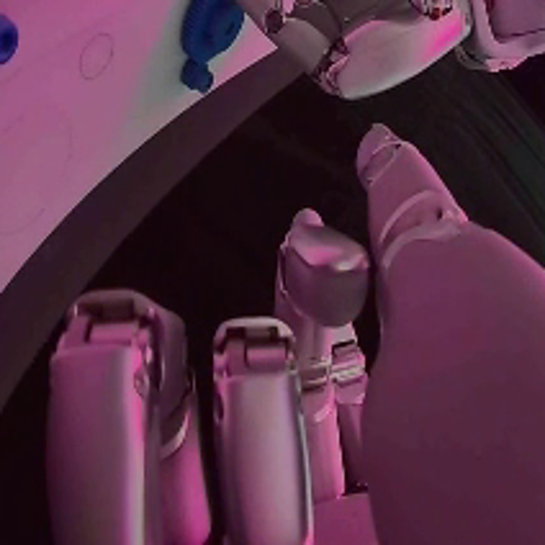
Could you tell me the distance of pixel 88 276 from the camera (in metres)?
0.313

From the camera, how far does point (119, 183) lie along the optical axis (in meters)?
0.288

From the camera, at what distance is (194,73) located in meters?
0.263

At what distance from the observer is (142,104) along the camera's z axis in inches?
9.81

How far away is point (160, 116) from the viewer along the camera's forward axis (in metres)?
0.280

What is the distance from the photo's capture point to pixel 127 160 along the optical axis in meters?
0.278

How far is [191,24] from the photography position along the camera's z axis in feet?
0.743

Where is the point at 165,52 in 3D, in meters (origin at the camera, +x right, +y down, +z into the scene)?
(-0.084, -0.123, 0.235)

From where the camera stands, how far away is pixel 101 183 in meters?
0.263

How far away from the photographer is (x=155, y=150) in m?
0.312

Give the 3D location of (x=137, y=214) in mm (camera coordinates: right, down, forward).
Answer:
(-137, -45, 347)
